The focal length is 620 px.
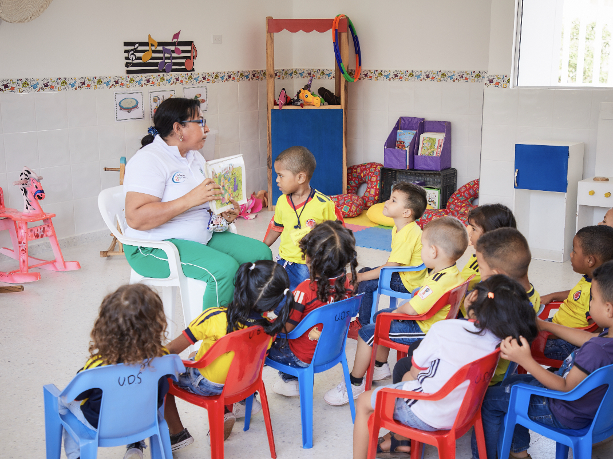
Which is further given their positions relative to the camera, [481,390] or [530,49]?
[530,49]

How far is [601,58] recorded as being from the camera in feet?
16.7

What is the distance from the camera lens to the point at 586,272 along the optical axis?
248 centimetres

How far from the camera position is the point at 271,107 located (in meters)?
6.44

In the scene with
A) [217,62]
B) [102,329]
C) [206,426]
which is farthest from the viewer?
[217,62]

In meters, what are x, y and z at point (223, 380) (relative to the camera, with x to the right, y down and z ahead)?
(-0.28, 0.50, 2.06)

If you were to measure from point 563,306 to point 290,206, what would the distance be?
4.34 ft

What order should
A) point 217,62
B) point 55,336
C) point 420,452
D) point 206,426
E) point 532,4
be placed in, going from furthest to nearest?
1. point 217,62
2. point 532,4
3. point 55,336
4. point 206,426
5. point 420,452

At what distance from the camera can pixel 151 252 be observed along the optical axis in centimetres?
282

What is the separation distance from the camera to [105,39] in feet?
17.1

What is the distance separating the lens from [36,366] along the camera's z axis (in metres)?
3.06

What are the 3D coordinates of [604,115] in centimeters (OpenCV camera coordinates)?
(231, -89, 475)

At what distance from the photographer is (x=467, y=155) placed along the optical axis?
6269 mm

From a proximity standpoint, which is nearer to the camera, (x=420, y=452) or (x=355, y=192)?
(x=420, y=452)

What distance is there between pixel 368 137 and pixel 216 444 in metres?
5.22

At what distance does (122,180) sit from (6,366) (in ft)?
7.47

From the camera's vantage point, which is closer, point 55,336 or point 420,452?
point 420,452

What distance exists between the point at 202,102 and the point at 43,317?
3030 mm

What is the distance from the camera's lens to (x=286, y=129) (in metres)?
6.43

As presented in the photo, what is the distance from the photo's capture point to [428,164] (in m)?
6.21

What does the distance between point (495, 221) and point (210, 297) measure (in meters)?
1.30

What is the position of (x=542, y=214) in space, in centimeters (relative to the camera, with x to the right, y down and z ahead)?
(196, -13, 512)

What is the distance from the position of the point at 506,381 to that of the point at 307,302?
76 cm
